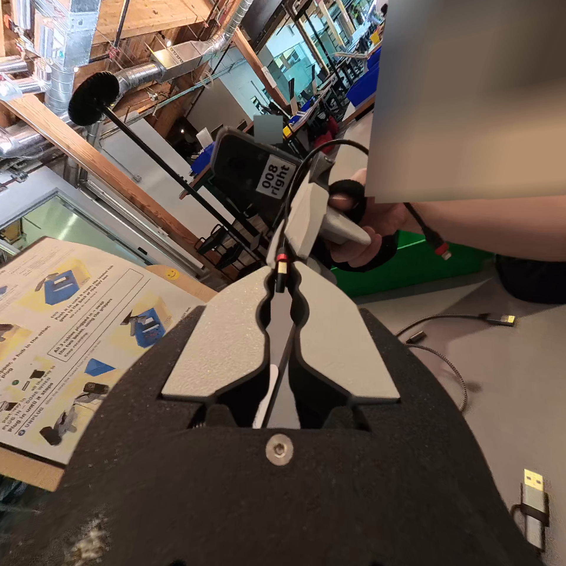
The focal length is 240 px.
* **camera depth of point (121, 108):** 4.09 meters
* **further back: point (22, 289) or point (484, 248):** point (22, 289)
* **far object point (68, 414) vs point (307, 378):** point (68, 414)
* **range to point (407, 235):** 0.53 meters
